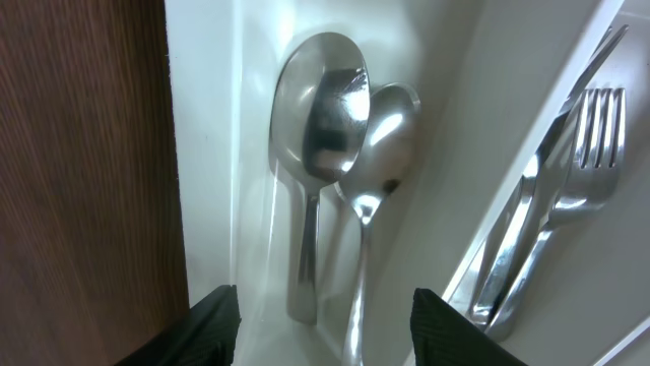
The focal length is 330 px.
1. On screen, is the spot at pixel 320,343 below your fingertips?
Yes.
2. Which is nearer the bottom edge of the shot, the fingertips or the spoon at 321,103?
The fingertips.
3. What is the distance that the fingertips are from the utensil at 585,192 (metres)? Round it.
0.15 m.
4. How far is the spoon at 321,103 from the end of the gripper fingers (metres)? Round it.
0.08 m.
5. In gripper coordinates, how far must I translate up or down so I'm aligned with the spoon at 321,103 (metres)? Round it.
Up: 0.04 m.
